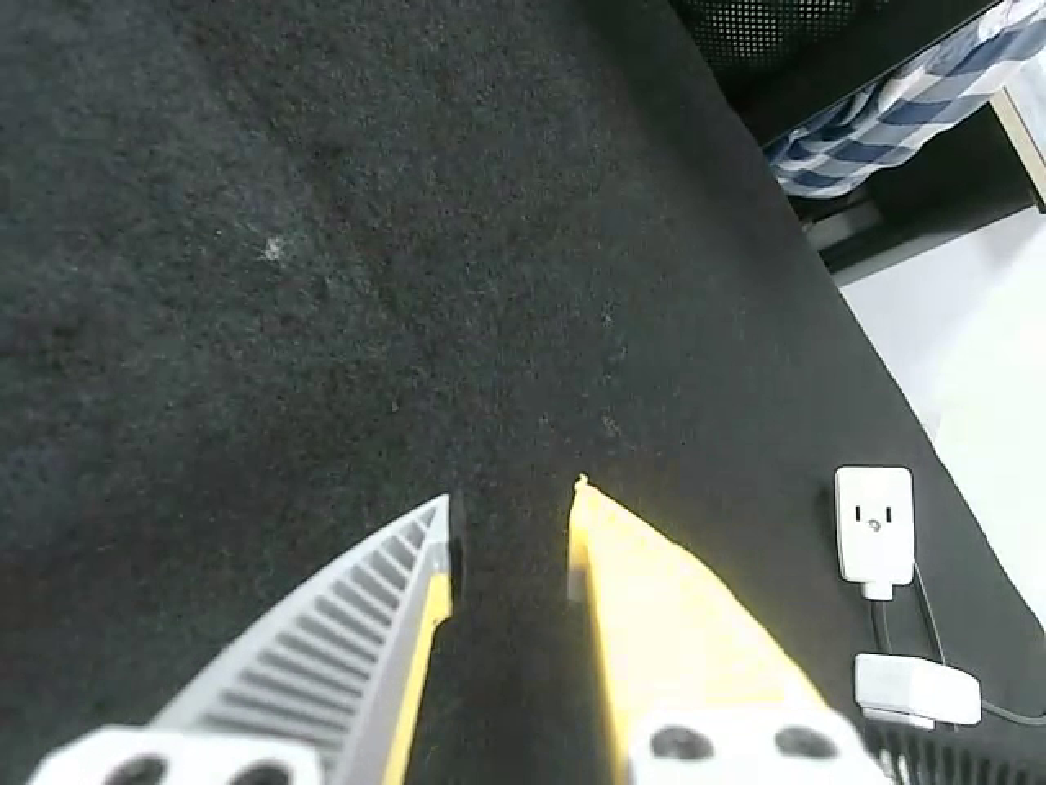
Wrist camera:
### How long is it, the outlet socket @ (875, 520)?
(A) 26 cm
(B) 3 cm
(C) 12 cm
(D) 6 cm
D

